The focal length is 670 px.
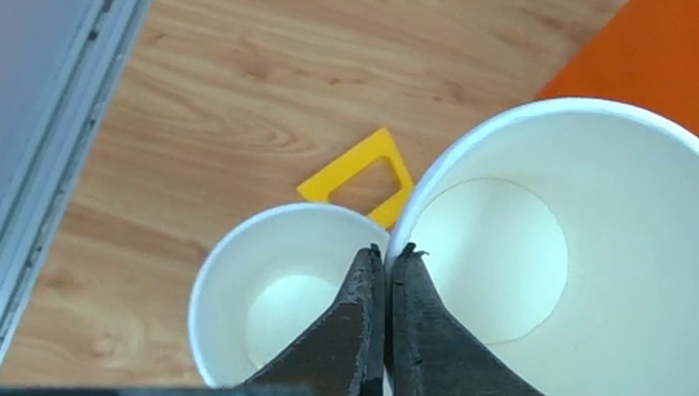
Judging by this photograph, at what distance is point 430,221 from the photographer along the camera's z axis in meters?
0.189

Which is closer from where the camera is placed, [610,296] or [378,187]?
[610,296]

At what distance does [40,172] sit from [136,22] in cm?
15.9

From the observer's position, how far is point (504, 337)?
0.193 meters

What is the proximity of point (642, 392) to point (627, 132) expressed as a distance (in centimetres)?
6.5

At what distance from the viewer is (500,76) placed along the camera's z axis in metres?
0.631

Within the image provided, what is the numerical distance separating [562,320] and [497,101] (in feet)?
1.506

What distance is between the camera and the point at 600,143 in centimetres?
15.0

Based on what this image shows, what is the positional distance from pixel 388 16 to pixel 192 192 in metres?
0.248

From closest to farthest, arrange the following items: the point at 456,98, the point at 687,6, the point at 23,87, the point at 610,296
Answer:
the point at 610,296
the point at 687,6
the point at 23,87
the point at 456,98

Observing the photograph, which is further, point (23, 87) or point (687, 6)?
point (23, 87)

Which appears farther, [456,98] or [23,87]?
[456,98]

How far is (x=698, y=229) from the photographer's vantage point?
0.489 feet

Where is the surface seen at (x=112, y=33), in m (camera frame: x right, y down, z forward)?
(-0.214, -0.150, 0.618)

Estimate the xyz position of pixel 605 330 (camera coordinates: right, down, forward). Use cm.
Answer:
(6.9, 3.6, 17.7)

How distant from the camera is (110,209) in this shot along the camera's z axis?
55.4cm

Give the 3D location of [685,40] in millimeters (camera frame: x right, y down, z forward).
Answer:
(213, -99, 406)

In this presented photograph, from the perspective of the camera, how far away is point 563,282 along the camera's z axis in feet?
0.635

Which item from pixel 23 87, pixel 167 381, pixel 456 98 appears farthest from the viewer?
pixel 456 98

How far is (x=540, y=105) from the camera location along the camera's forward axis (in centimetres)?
13.4

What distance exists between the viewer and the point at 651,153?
0.145 metres

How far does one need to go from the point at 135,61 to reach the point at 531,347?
49.6 cm

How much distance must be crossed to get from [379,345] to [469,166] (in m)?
0.080
